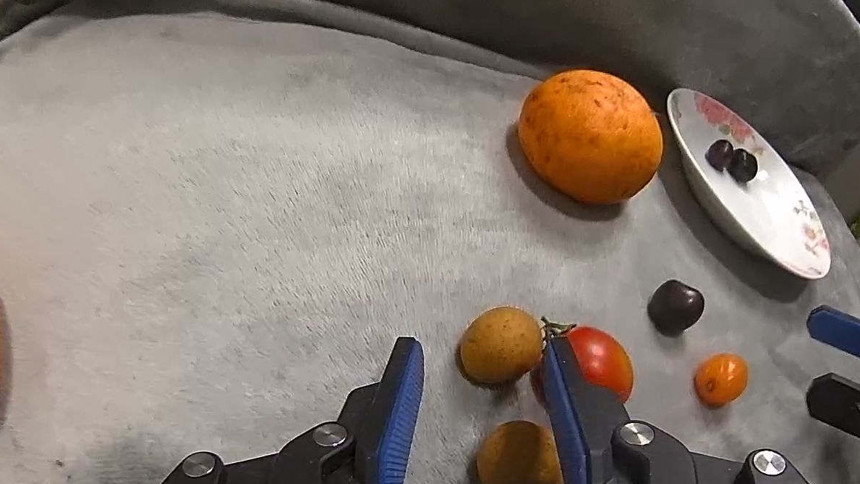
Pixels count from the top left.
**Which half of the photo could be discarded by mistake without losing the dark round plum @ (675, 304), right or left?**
Left

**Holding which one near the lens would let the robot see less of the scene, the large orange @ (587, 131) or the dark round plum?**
The large orange

